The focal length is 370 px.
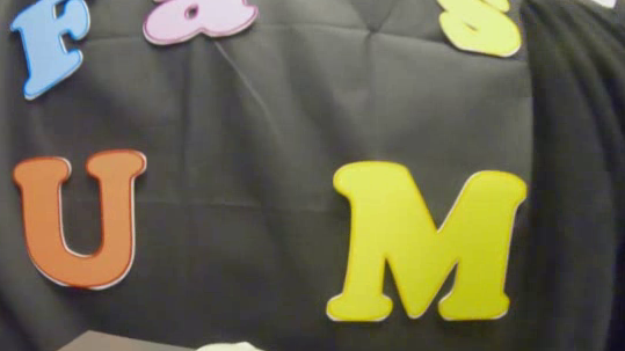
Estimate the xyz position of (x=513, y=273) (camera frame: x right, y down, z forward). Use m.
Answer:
(0.385, 0.182, 0.607)

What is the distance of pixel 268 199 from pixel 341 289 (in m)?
0.210

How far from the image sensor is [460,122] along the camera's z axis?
24.74 inches

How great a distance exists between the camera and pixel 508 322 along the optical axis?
0.604 metres

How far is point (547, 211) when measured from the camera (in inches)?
22.72

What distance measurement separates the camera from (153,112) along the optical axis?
59.9 centimetres

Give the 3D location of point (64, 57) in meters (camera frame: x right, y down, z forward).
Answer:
(-0.457, -0.304, 0.584)

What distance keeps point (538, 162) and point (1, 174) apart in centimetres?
102.4

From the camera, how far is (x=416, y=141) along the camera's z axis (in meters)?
0.621

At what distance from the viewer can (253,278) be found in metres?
0.595

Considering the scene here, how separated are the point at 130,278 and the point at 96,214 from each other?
0.147 metres

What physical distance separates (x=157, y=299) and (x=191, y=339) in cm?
10.7

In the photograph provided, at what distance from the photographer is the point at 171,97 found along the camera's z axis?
604 mm

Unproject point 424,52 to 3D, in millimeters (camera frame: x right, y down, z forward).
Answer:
(213, -271, 638)

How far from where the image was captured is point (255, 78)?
0.613 m

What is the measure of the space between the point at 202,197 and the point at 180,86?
0.751 feet

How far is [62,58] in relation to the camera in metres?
0.583

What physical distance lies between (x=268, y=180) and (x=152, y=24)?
0.408 m
